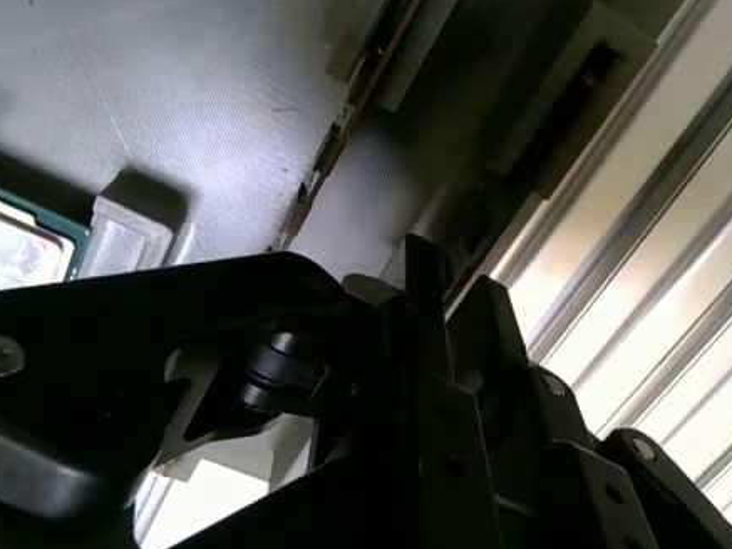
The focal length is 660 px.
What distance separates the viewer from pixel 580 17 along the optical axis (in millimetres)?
138

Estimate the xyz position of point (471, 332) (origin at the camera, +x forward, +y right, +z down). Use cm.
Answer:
(13.7, 2.2, 1.2)

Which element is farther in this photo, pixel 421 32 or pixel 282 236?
pixel 282 236

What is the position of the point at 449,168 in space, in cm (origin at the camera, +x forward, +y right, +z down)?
(15.4, 1.9, -2.4)

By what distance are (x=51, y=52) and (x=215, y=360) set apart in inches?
3.34

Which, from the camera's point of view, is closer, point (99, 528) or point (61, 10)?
point (99, 528)

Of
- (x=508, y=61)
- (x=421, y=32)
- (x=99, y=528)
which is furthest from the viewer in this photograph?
(x=508, y=61)

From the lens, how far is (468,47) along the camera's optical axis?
141 millimetres

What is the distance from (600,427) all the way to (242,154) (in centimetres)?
13.2

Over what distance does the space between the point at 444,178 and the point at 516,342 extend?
0.150 ft

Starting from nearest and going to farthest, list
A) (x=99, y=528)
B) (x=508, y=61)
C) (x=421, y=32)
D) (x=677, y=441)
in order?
(x=99, y=528), (x=421, y=32), (x=508, y=61), (x=677, y=441)

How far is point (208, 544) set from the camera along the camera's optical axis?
0.067m

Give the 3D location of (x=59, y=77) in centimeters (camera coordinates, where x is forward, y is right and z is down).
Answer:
(14.7, -6.4, -4.1)

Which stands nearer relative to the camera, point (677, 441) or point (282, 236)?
point (282, 236)

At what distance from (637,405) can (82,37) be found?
0.568 ft

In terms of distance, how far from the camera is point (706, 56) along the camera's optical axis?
147mm

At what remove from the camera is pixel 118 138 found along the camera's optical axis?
0.153m

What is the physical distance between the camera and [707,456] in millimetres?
203

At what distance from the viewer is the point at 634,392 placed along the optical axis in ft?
0.628

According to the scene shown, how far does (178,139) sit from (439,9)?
66 mm

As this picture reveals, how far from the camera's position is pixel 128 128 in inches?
5.95

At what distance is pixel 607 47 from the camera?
11.9 centimetres

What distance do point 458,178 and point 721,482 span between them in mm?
144
